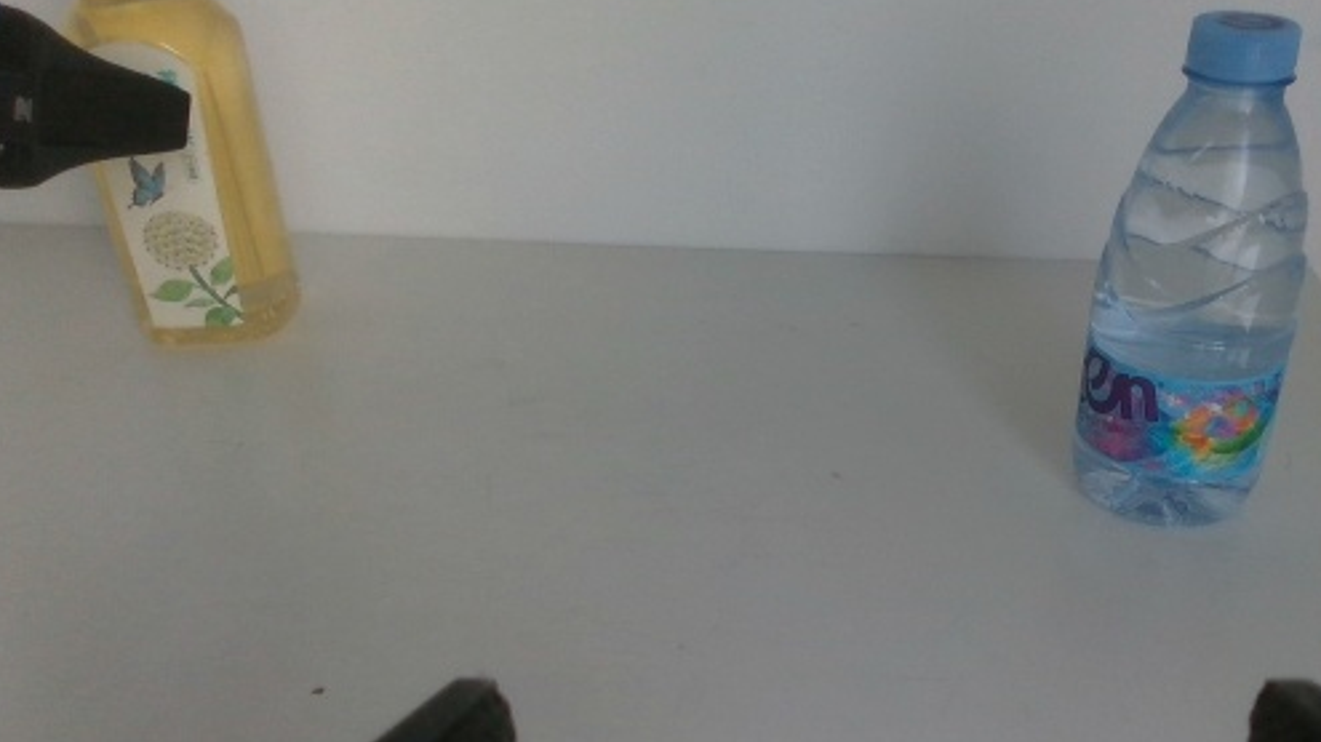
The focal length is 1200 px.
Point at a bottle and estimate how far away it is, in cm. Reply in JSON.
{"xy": [1204, 265], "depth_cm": 37.9}
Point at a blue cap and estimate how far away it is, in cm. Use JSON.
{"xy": [1244, 41], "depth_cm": 34.4}
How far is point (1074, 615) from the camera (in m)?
0.391
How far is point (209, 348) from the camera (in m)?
0.535
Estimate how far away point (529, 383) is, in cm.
51.5
